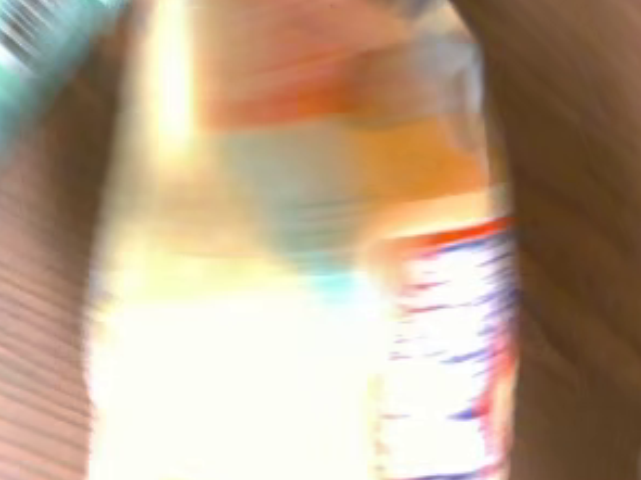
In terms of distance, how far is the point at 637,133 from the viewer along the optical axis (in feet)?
0.857

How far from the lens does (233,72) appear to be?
0.178 m

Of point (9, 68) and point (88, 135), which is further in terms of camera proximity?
point (88, 135)

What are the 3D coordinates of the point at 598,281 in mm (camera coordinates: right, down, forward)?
(101, 15, 261)

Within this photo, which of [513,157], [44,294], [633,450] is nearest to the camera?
[44,294]

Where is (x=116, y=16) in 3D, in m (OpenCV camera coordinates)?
(-0.054, -0.059, 0.181)

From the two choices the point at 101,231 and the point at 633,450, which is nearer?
the point at 101,231

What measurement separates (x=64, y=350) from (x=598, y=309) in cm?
18.6

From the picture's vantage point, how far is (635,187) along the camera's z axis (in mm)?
263

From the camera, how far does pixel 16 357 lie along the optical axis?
18.1 cm

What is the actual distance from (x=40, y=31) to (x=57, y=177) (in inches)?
1.60

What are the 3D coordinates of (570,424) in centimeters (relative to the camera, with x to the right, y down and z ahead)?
(9.1, 6.7, 26.2)

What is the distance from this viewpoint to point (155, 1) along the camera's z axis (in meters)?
0.184

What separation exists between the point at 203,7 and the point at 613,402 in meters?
0.206

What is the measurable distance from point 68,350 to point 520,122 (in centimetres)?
16.0

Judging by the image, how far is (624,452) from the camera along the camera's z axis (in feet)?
0.901

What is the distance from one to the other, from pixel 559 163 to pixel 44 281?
6.80 inches

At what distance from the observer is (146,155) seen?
0.180m

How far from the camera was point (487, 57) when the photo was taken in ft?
0.757

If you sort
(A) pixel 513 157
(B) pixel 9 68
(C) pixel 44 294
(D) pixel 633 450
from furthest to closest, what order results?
(D) pixel 633 450
(A) pixel 513 157
(C) pixel 44 294
(B) pixel 9 68

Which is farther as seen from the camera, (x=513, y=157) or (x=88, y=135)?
(x=513, y=157)

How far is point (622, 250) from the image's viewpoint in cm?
26.4
